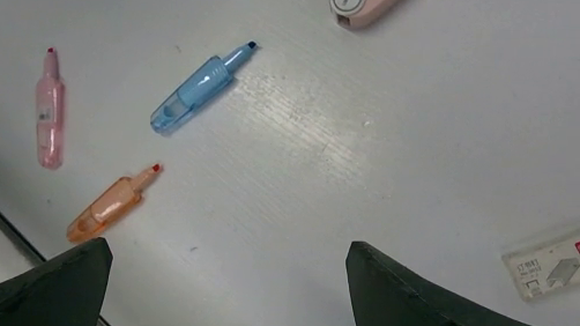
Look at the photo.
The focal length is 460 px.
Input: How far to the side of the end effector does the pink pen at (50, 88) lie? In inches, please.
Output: 7 inches to the left to line up with the pink pen at (50, 88).
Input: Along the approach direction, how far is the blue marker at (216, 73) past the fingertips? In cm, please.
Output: Approx. 24 centimetres.
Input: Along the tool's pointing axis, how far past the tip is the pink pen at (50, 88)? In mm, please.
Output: 274 millimetres along the approach axis.
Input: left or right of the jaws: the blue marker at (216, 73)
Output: Confirmed: left.
